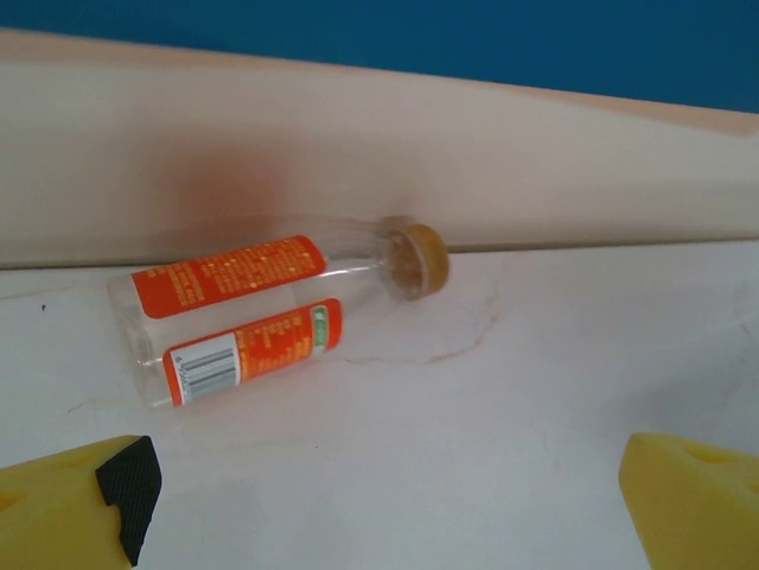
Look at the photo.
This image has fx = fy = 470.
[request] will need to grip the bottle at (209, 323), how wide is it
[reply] around 5.5 cm
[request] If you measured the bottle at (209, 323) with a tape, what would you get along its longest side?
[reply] around 15.5 cm
